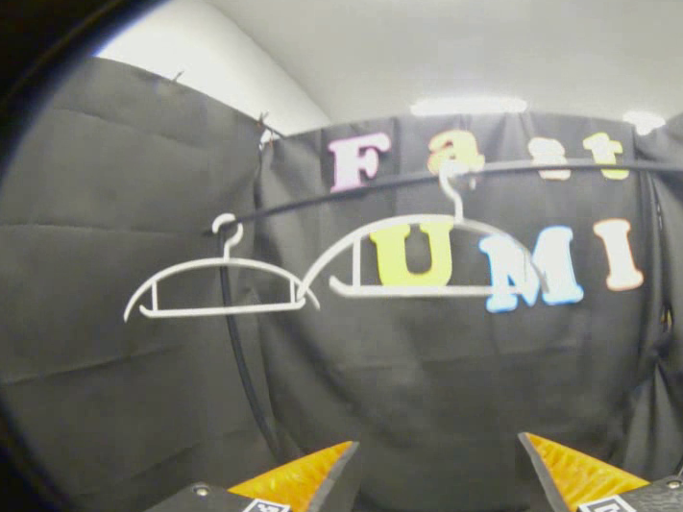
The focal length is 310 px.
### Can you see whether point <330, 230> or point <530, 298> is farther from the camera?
point <330, 230>

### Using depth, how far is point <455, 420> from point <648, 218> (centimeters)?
123.2

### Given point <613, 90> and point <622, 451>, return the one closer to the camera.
point <622, 451>

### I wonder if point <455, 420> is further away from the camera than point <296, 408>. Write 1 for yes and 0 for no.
0

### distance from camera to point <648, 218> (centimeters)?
76.6

